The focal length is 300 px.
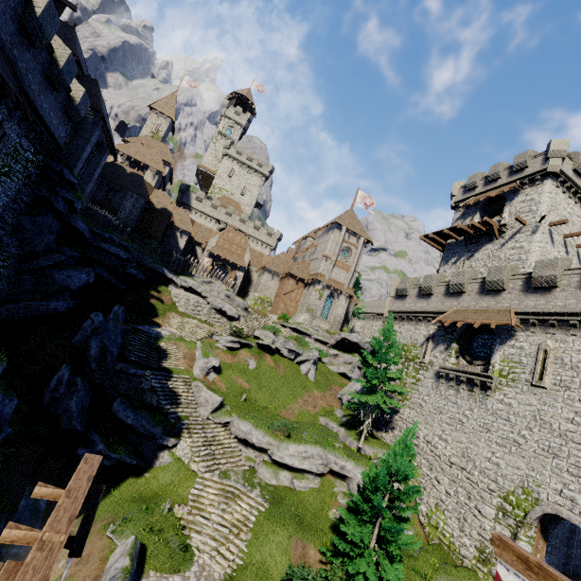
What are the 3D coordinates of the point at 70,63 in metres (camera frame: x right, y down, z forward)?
(-11.76, -12.08, 16.15)

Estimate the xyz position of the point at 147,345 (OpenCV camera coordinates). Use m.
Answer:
(-11.51, 4.44, 24.08)

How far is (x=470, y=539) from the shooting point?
55.2 ft

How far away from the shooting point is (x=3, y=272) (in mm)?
18679

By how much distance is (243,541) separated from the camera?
14730 millimetres

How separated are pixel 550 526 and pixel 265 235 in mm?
55234

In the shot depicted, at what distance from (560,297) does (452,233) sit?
1767cm

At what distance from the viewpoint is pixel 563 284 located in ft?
59.2

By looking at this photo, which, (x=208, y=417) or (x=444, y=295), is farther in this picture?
(x=444, y=295)

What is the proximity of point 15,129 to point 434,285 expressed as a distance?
30.0 meters

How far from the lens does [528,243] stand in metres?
27.1

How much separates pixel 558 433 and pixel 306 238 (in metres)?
42.7

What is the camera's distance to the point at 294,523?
15766mm

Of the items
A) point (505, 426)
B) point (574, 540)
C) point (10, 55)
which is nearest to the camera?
point (10, 55)

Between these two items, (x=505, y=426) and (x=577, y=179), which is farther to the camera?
(x=577, y=179)

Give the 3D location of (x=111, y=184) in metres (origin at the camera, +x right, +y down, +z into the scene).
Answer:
(-20.03, -11.74, 33.65)

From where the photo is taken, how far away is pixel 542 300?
1868 cm

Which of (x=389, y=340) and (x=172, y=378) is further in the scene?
(x=389, y=340)

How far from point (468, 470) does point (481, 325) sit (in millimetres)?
9806

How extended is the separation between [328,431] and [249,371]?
8725 millimetres

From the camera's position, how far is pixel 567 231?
28.3 m

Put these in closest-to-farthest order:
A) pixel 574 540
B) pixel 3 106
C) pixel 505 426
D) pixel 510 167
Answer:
1. pixel 3 106
2. pixel 505 426
3. pixel 574 540
4. pixel 510 167

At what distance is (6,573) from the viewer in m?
2.72
